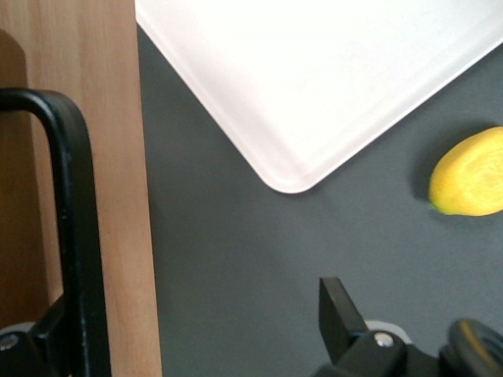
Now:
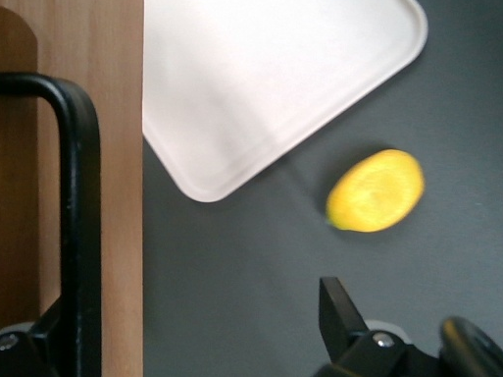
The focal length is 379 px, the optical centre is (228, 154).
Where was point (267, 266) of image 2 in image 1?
[359, 256]
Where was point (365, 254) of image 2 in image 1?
[468, 239]
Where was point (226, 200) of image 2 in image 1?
[311, 190]
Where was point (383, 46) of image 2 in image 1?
[484, 15]
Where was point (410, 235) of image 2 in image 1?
out of view
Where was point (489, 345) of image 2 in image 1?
on the gripper
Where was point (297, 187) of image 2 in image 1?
[390, 172]
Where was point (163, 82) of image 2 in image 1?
[237, 72]
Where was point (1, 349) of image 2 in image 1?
on the gripper
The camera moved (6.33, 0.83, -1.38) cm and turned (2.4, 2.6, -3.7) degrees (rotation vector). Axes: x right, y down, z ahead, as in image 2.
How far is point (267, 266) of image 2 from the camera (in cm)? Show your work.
In image 1: (359, 256)
Lens distortion: small
With the camera's turn undone = (359, 256) rotated by (-2.4, -2.6, 3.7) degrees = (334, 279)
Disparity in x = 334 - 267 = 67 px
Pixels from centre = 334 - 228 = 106 px
Depth = (focal length · move right - pixels from centre · move ahead) / disparity = (379 · 6.33 - 106 · (-1.38)) / 67 = (2399.07 - (-146.28)) / 67 = 2545.35 / 67 = 38.0 cm
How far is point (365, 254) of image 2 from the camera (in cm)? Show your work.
In image 1: (468, 239)
Lens distortion: small
With the camera's turn undone = (468, 239) rotated by (-2.4, -2.6, 3.7) degrees = (441, 268)
Disparity in x = 441 - 365 = 76 px
Pixels from centre = 441 - 228 = 213 px
Depth = (focal length · move right - pixels from centre · move ahead) / disparity = (379 · 6.33 - 213 · (-1.38)) / 76 = (2399.07 - (-293.94)) / 76 = 2693.01 / 76 = 35.4 cm
